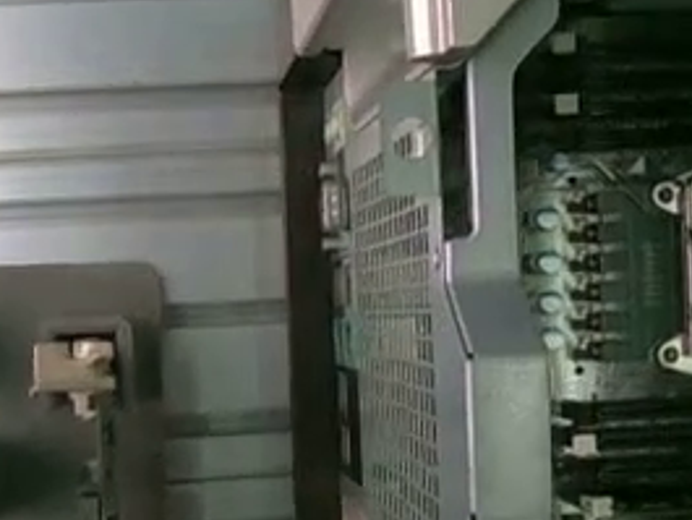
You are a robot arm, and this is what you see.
The camera sees point (685,66) at a depth of 382 millimetres.
The camera is separated from point (231,388) by 371 millimetres.
Depth-wise, of point (97,40) and point (105,476), the nearer is point (105,476).
